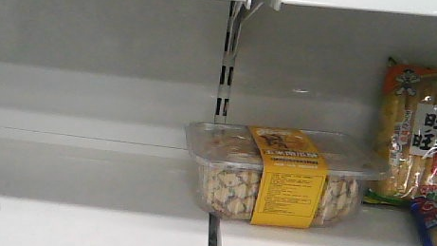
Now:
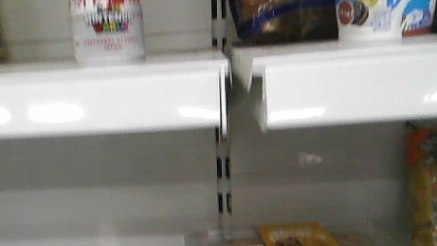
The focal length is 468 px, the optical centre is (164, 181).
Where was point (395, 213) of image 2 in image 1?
[364, 135]
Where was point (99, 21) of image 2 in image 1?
out of view
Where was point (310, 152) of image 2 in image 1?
[304, 75]
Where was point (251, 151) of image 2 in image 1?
[254, 62]
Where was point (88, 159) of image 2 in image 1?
[110, 47]
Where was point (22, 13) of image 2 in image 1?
out of view
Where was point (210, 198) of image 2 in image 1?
[210, 100]
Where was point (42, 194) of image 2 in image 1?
[64, 73]
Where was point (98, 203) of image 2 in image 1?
[112, 89]
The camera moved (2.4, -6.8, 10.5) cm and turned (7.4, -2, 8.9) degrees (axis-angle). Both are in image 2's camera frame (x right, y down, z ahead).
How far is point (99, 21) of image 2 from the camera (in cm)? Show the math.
Match in image 1: out of view, so can't triangulate
Estimated depth ≈ 31.6 cm
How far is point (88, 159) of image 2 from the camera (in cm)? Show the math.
Match in image 1: (110, 47)
Lens distortion: small
With the camera's turn undone = (110, 47) rotated by (-7.4, 2, -8.9) degrees = (113, 119)
Shift in y = 119 - 159 = -40 px
Pixels from centre = 119 - 181 = -62 px
Depth = (focal length * move down - pixels from centre * move ahead) / shift = (468 * (-6.8) - (-62) * 10.5) / (-40) = (-3182.4 - (-651)) / (-40) = -2531.4 / (-40) = 63.3 cm
